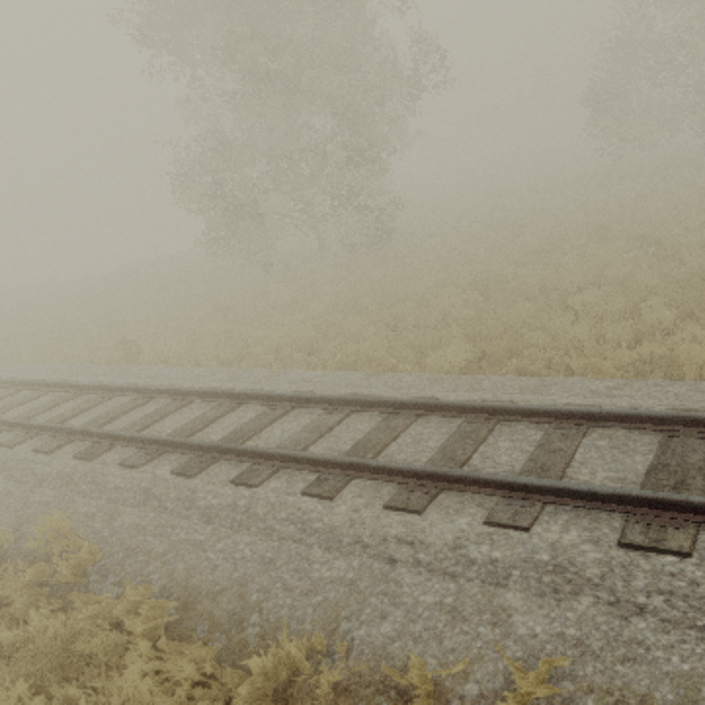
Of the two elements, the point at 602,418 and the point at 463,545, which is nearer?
the point at 463,545

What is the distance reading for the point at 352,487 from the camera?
668 cm

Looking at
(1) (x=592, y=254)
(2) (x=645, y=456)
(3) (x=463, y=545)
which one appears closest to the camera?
(3) (x=463, y=545)

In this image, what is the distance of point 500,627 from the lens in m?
4.47

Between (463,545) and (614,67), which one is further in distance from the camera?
(614,67)

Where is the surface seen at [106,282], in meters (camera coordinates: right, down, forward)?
(-11.25, -3.14, 30.20)

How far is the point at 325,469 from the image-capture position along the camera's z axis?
277 inches

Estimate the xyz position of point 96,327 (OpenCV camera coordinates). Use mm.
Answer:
(-7676, -699, 19737)

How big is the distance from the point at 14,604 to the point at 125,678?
228 cm

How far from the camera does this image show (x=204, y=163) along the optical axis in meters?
22.6

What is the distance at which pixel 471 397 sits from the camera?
825cm

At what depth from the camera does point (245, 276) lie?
78.7ft

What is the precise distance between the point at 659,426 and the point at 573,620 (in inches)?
107

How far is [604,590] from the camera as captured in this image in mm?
4482

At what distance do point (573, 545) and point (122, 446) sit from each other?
21.9 ft

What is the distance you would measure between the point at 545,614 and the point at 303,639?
1.90m

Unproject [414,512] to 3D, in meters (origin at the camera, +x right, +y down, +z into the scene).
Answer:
(0.62, 1.55, 5.90)

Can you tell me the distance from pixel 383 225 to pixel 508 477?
54.5 feet

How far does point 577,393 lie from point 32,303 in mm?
28836

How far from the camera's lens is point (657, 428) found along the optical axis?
6234 mm

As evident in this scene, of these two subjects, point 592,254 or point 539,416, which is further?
point 592,254

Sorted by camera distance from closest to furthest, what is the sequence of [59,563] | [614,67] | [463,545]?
1. [463,545]
2. [59,563]
3. [614,67]

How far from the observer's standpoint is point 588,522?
5166mm
